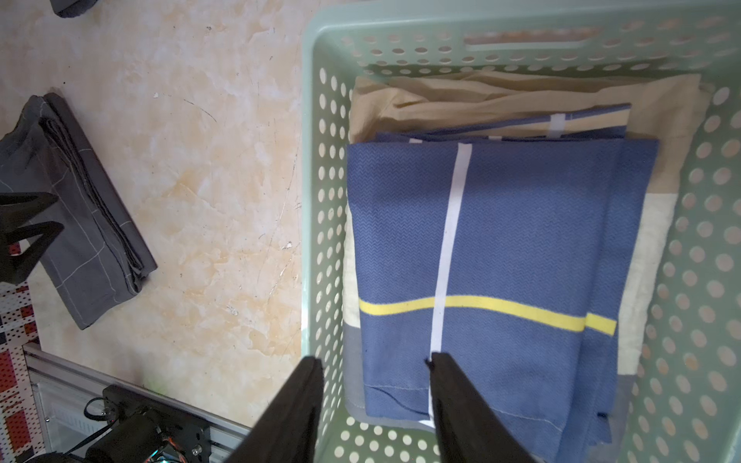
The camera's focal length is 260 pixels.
Q1. Hey, is the blue striped folded cloth near (502, 240) within 0.05 m of your fingertips right now? (yes/no)
A1. No

Q2. depth of the mint-green basket near (317, 160)
In meters, please. A rough figure will do.
A2. Relative to the camera, the mint-green basket near (317, 160) sits at a depth of 0.18 m.

Q3. Alignment to the mint-green basket near (317, 160), two components please: lateral and vertical. In meters, please. A rough figure will do.
A3. Aiming the tool tip at the mint-green basket near (317, 160) without moving forward requires 0.04 m to the left and 0.05 m up.

